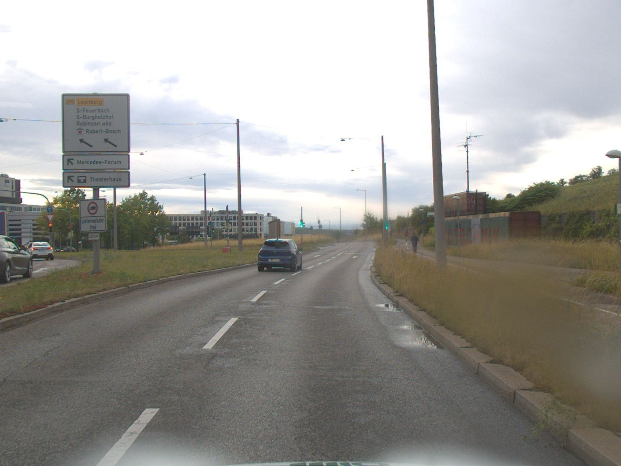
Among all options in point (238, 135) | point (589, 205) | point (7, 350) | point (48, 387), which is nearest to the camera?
point (48, 387)

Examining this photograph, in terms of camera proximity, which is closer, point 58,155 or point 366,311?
point 366,311

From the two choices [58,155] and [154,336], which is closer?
[154,336]

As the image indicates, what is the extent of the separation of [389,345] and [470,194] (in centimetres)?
5455

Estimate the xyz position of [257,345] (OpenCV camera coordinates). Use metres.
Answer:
(-0.70, 1.43, 8.34)

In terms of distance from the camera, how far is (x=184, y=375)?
6.58 metres

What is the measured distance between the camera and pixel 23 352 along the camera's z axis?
25.4ft

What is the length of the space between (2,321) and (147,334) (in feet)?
7.88

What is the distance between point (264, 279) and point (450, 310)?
36.0 ft

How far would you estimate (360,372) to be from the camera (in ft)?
22.3

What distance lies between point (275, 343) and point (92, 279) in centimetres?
1007

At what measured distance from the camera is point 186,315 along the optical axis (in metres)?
11.3

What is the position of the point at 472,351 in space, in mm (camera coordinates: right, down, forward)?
(1949, 1353, 7537)

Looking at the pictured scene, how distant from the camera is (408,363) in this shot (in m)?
7.33

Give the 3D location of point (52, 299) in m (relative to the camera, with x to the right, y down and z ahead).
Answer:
(-5.10, 1.25, 12.39)

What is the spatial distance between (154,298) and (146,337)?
213 inches

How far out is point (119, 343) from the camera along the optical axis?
27.3ft

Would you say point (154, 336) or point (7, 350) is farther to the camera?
point (154, 336)

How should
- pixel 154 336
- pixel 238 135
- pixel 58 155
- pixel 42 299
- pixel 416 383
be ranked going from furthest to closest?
pixel 238 135 > pixel 58 155 > pixel 42 299 > pixel 154 336 > pixel 416 383

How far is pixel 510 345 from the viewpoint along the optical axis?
7.07 m

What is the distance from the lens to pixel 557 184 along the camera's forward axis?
200ft

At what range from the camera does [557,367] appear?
594 cm

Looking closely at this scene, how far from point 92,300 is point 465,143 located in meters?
58.6
